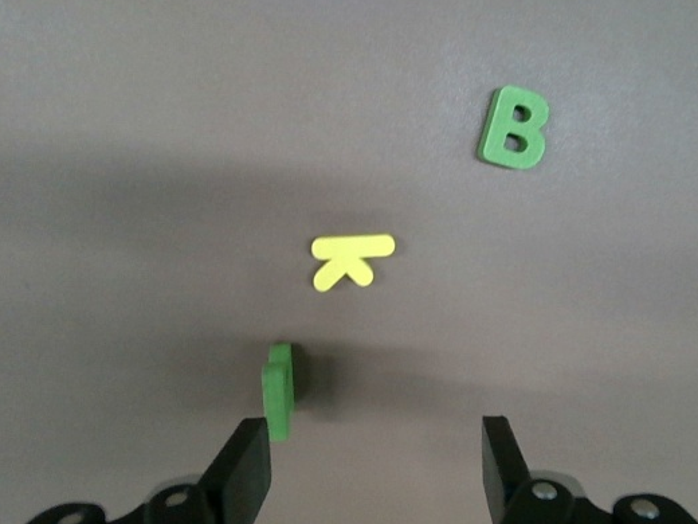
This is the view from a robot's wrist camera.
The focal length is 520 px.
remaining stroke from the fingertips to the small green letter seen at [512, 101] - 0.056 m
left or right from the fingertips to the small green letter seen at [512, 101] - right
